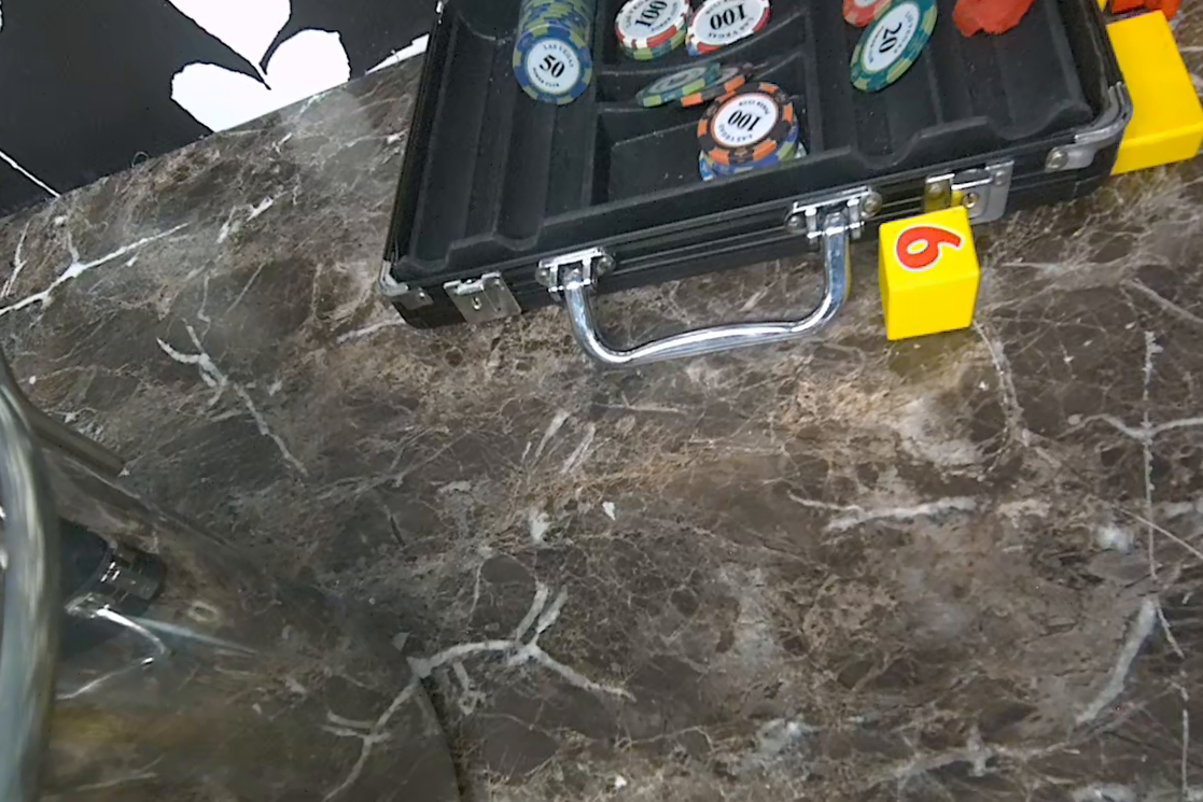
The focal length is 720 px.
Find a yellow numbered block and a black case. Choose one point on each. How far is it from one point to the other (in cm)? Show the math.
Yellow numbered block: pixel (925, 247), depth ≈ 23.7 cm
Black case: pixel (531, 183), depth ≈ 33.6 cm
Gap across the image ≈ 15.1 cm
Depth gap = 33.6 − 23.7 = 9.9 cm
Distance = √(gap across the image² + depth gap²) = √(15.1² + 9.9²) = 18.1 cm
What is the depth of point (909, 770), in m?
0.215
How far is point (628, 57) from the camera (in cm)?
35.6
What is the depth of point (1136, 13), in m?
0.269
